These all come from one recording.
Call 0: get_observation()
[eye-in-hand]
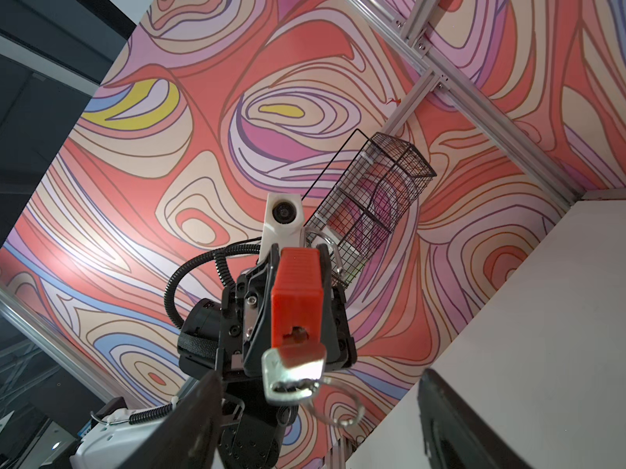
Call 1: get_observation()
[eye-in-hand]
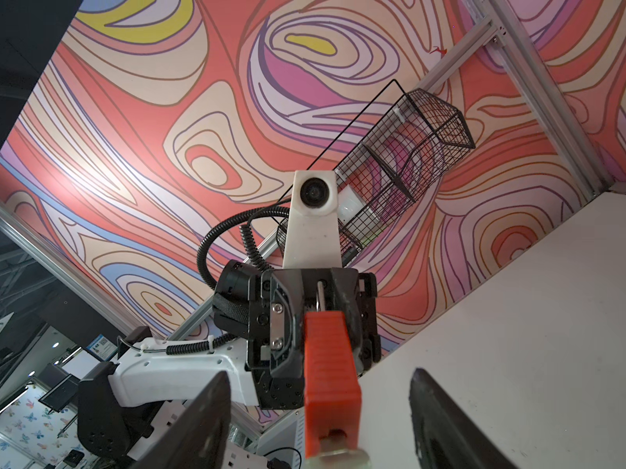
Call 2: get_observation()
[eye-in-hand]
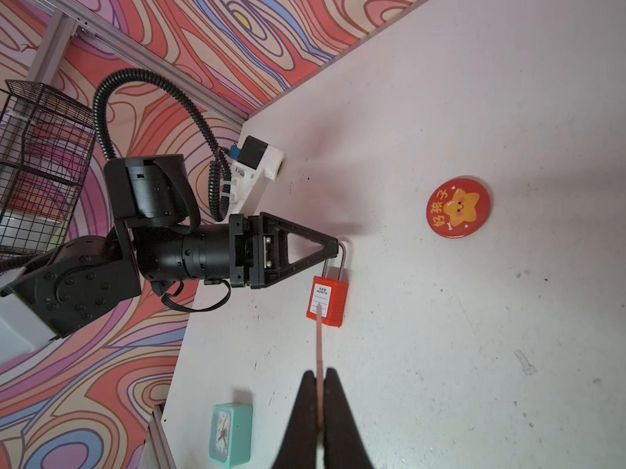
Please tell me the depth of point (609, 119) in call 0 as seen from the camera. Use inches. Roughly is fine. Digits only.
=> 15
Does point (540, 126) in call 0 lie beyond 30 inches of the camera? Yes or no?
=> No.
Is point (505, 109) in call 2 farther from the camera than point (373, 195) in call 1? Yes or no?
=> No.
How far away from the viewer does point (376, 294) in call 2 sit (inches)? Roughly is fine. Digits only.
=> 10
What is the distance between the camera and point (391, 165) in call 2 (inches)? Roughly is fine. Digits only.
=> 11
